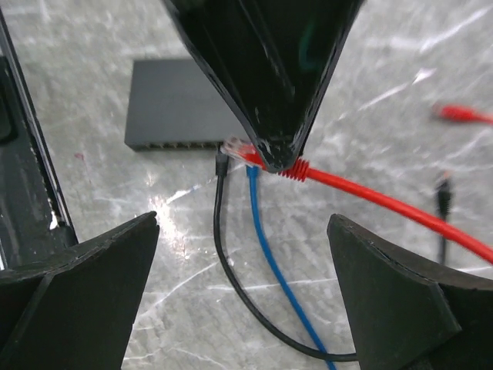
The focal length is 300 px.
If your eyes travel down the frame, which of the black plug seen at x=444, y=189 or the red plug seen at x=459, y=113 is the final one they meet? -> the black plug
Pushing the black plug seen at x=444, y=189 from its left side in the image, would it travel toward the middle or the edge of the photo? -> the edge
